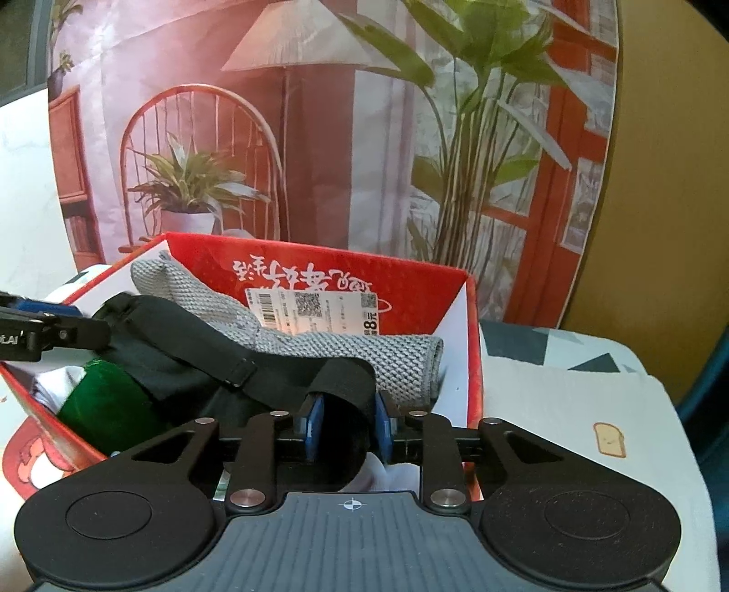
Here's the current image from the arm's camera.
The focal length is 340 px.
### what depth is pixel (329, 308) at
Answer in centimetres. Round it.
about 31 centimeters

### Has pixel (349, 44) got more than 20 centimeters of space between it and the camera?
yes

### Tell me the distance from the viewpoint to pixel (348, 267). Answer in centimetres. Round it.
about 29 centimeters

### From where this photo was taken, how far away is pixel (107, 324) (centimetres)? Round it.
about 20 centimeters

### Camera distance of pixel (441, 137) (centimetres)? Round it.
about 44 centimeters

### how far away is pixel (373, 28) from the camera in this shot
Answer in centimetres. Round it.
about 36 centimeters

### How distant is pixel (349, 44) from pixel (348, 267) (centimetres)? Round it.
about 38 centimeters

